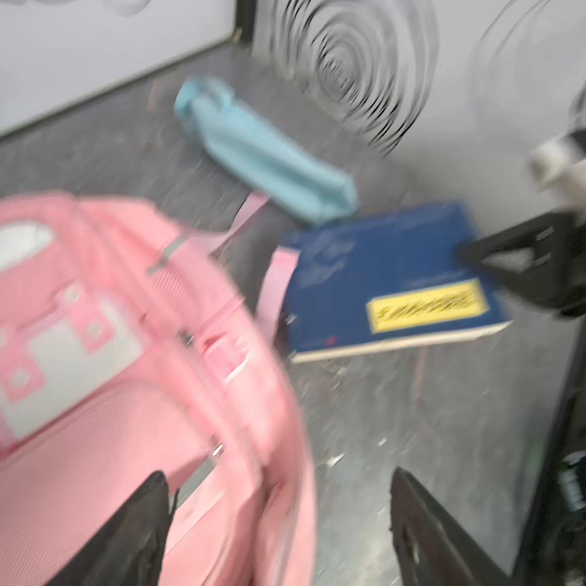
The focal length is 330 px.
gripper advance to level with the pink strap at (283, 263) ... 255 mm.
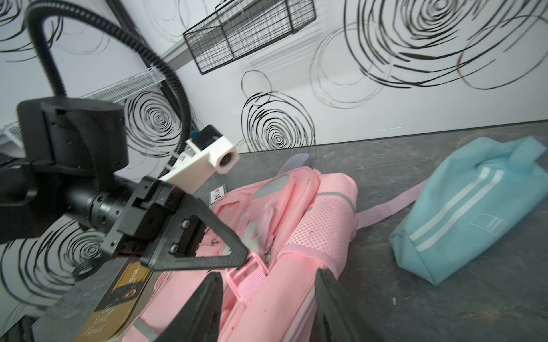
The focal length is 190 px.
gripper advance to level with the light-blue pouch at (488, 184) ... 176 mm.
